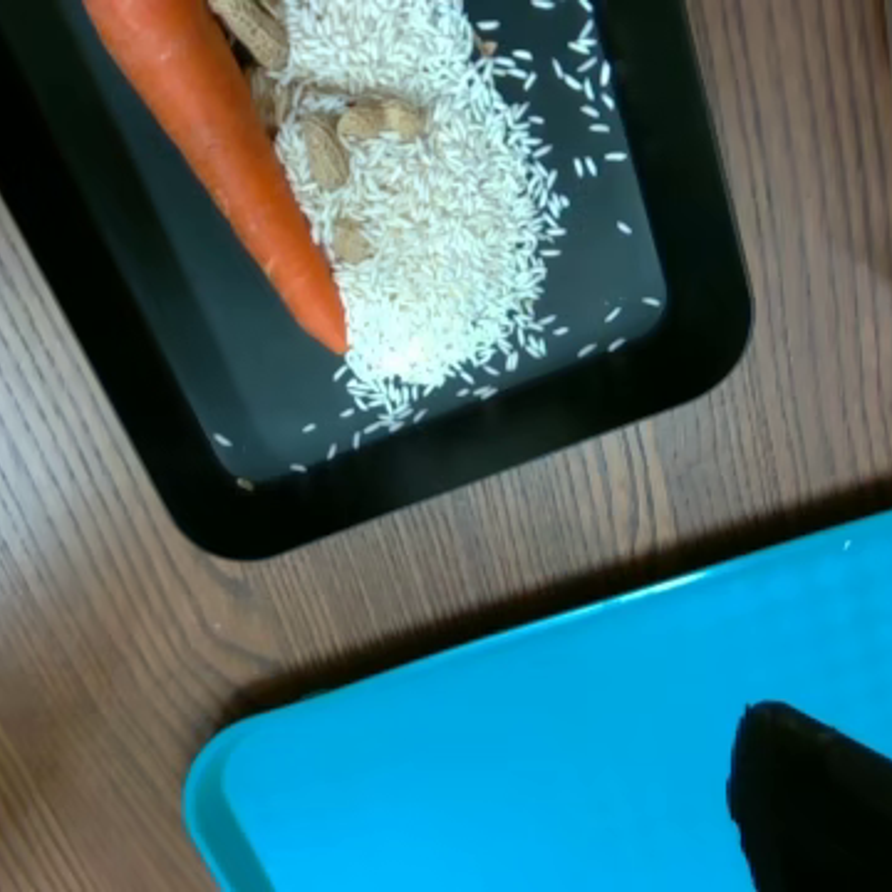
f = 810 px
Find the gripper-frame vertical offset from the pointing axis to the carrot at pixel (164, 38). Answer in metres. Up 0.076 m.
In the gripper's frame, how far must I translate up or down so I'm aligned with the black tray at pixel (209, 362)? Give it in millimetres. Down 23 mm.
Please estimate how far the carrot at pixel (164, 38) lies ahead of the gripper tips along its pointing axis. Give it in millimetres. ~171 mm.
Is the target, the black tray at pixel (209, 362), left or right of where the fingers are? Left.
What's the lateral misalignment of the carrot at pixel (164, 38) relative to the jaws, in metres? Left 0.050 m.
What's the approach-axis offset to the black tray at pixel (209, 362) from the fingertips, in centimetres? ~19.0 cm.
